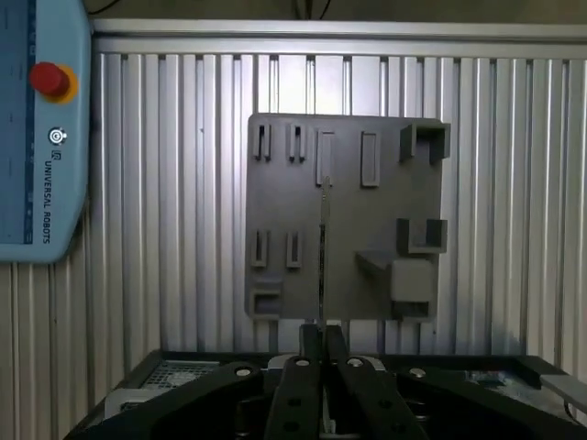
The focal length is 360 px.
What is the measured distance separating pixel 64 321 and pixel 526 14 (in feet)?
5.07

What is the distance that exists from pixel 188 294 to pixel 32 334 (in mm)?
172

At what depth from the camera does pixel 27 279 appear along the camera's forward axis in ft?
1.25

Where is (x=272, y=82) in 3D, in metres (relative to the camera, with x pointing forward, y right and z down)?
(0.386, -0.021, -0.152)

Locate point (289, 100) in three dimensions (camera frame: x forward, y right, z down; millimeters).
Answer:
(385, -4, -132)

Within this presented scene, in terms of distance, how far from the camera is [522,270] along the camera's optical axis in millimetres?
396

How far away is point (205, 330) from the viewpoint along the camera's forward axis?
388mm

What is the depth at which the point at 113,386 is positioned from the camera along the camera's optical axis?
38.5 cm

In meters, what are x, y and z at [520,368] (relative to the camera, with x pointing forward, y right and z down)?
(0.368, 0.235, 0.149)

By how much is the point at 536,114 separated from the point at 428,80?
4.93 inches

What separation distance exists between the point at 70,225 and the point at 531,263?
48.3cm

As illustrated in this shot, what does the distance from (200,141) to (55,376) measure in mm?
297

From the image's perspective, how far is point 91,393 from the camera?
1.263 ft

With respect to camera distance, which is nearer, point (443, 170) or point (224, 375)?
point (224, 375)

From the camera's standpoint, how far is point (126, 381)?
33.0 cm

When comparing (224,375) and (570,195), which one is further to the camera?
(570,195)

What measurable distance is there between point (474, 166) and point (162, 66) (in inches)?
14.02

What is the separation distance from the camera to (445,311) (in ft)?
1.29

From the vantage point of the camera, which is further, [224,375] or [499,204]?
[499,204]

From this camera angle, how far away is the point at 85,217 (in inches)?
15.04

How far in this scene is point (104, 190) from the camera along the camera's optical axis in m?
0.38
